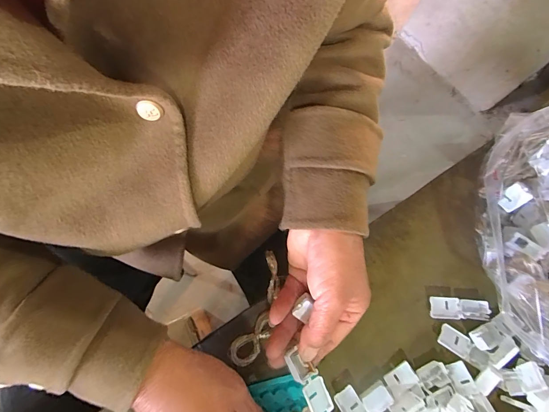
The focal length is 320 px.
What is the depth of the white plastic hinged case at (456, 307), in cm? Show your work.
Edge pixels: (429, 308), (491, 310)
True size ≈ 5.9 cm
Size in pixels = √((491 − 429)² + (310 − 308)²) = 62 px
Distance = focal length × true size / size in pixels = 320 × 5.9 / 62 = 30.5 cm
